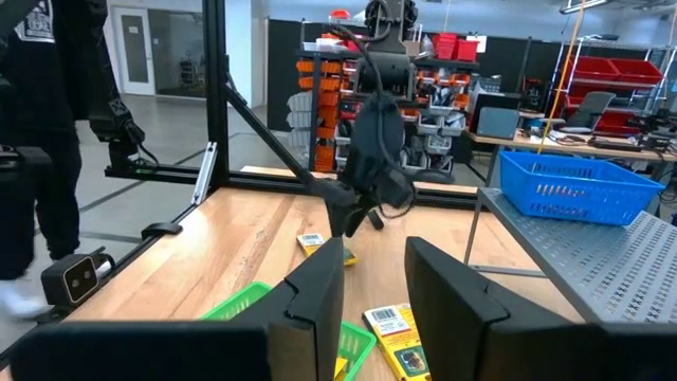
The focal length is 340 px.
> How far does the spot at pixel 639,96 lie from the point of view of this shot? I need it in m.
4.60 metres
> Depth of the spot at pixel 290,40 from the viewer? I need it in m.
4.52 metres
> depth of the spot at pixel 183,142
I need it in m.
3.70 metres
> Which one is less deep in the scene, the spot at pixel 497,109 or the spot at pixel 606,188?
the spot at pixel 606,188
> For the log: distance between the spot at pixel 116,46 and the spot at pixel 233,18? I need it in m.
1.70 metres
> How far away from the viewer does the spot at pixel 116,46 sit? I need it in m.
4.73 metres
